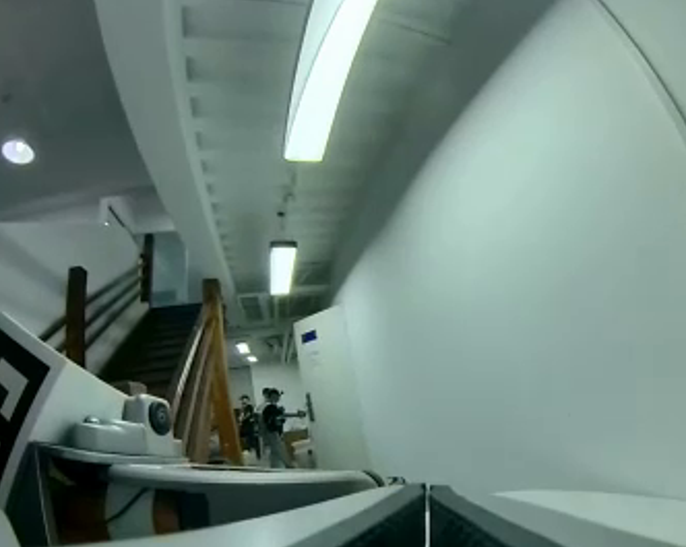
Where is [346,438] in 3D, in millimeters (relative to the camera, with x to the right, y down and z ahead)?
(-33, 1702, 3012)

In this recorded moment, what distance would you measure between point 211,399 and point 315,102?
2508mm

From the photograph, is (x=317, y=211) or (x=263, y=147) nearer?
(x=263, y=147)

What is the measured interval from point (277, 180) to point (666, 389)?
241.4 cm

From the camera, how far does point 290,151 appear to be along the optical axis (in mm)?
1506

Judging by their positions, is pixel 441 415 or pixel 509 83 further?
pixel 441 415

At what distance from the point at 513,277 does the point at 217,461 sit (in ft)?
8.50

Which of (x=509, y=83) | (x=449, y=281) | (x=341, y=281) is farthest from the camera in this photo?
(x=341, y=281)

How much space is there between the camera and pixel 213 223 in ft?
8.40

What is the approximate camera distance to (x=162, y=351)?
3.87 m

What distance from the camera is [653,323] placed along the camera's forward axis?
1.534 ft

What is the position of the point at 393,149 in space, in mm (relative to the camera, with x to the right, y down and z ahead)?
(293, -795, 1977)

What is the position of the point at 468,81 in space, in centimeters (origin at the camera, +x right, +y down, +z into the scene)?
(47.6, -83.9, 119.7)

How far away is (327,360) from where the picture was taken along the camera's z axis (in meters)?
3.45

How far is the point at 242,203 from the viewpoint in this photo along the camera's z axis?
8.299ft

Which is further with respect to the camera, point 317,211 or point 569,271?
point 317,211

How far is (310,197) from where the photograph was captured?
2.58 meters

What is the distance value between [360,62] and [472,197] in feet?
3.06

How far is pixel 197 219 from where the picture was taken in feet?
7.42

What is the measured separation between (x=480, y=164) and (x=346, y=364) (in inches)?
99.97

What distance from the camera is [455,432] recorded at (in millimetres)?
1283

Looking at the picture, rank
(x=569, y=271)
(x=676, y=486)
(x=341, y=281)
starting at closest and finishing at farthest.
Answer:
1. (x=676, y=486)
2. (x=569, y=271)
3. (x=341, y=281)

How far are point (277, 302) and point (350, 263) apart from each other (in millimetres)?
1576
